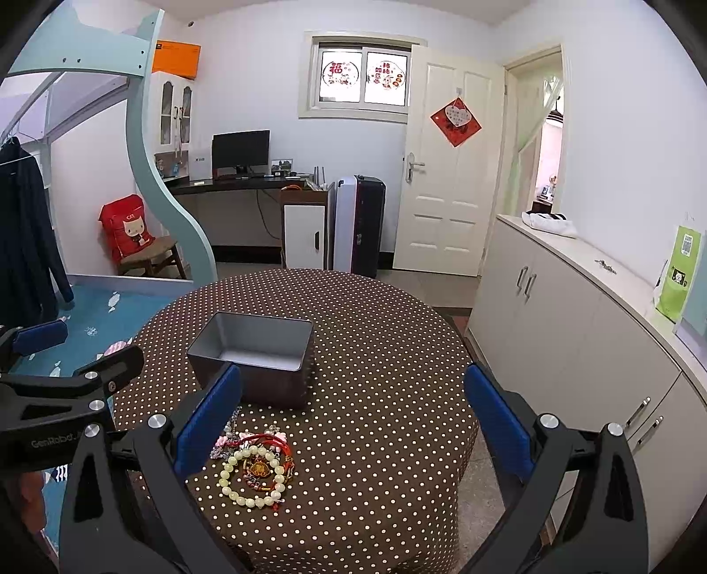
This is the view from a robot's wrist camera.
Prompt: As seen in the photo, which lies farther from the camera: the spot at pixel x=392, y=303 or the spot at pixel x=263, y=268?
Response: the spot at pixel x=263, y=268

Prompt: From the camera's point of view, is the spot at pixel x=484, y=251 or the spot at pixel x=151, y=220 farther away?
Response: the spot at pixel x=484, y=251

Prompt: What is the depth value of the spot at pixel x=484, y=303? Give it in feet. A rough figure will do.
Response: 4ft

